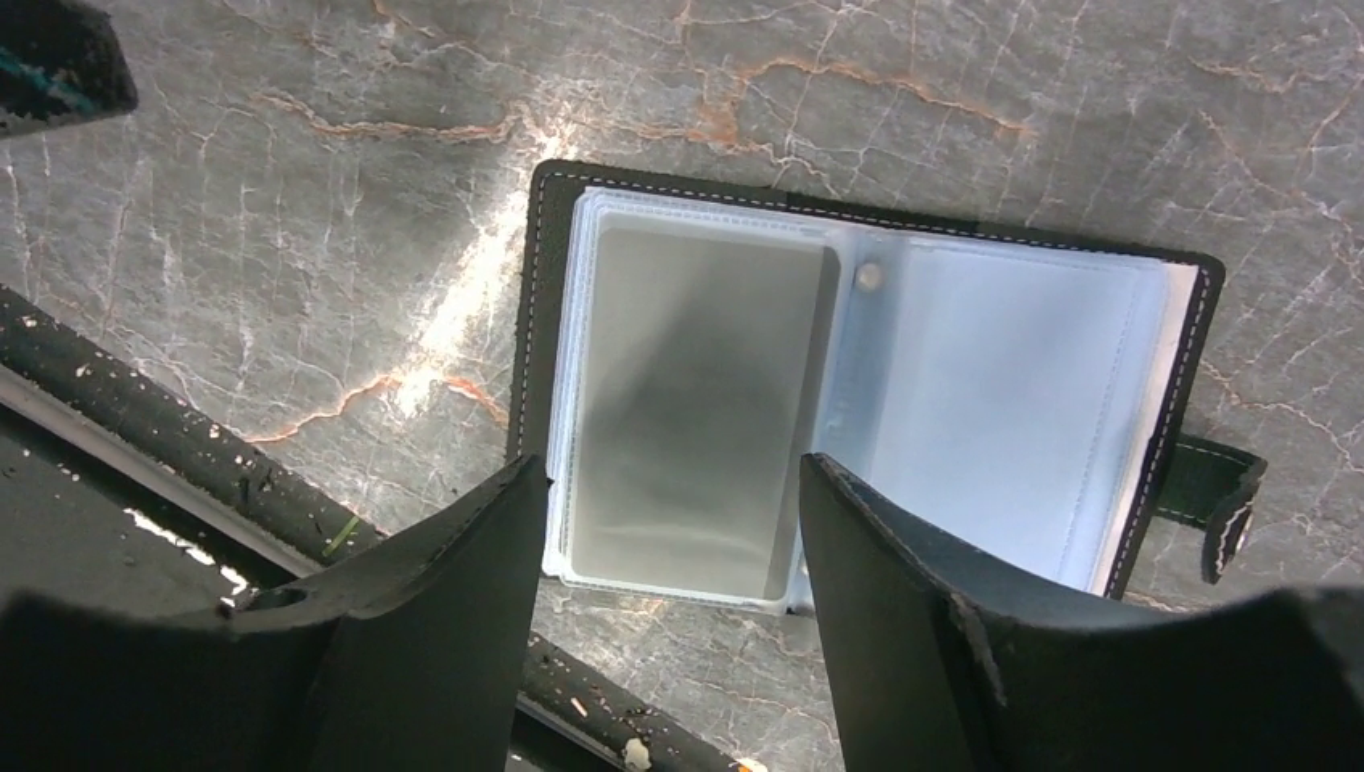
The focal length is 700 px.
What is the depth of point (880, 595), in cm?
9.1
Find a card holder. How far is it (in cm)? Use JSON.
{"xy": [769, 328], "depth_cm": 16.2}
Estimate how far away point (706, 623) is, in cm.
18.7
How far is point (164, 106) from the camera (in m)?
0.164
